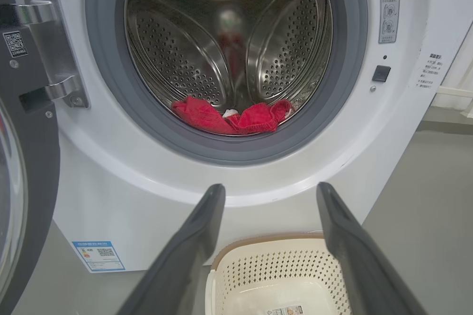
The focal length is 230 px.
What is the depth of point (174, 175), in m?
0.38
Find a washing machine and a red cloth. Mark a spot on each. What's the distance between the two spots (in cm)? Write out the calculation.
Washing machine: at (87, 56), depth ~ 26.1 cm
Red cloth: at (260, 118), depth ~ 42.5 cm
Difference across the image ~ 20.0 cm
Depth difference = 42.5 - 26.1 = 16.4 cm
Straight-line distance = sqrt(difference across the image**2 + depth difference**2) = sqrt(20.0**2 + 16.4**2) = 25.9 cm
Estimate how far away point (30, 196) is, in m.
0.23
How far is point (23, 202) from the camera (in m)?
0.22
